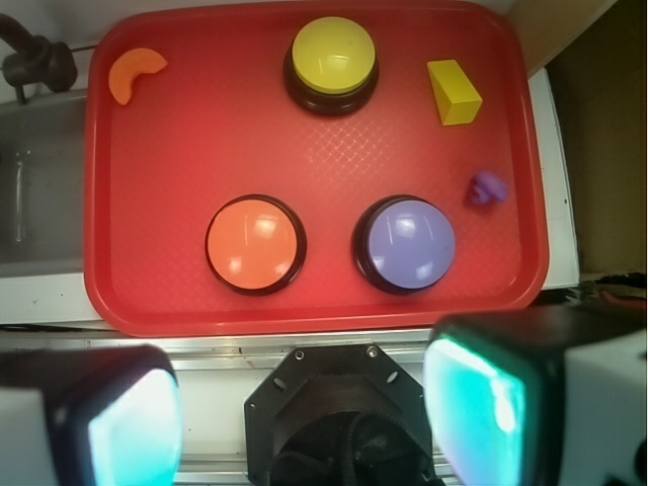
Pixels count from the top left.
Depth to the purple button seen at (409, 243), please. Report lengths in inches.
10.8 inches
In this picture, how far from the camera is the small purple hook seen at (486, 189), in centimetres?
29.2 centimetres
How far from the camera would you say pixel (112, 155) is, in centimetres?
32.0 centimetres
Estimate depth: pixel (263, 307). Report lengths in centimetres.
30.9 centimetres
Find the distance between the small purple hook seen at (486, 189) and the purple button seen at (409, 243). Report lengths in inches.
3.6 inches
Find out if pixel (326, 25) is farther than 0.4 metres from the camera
No
